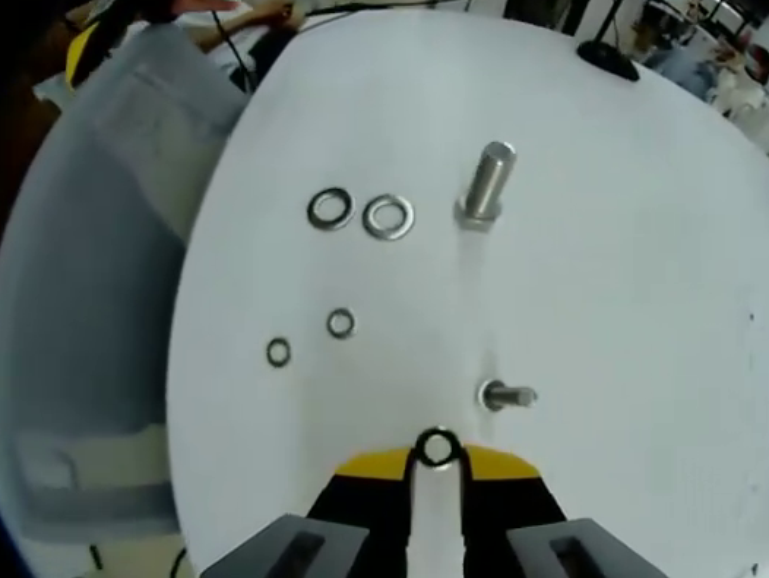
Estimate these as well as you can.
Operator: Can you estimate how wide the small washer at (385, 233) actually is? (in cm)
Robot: 3.5
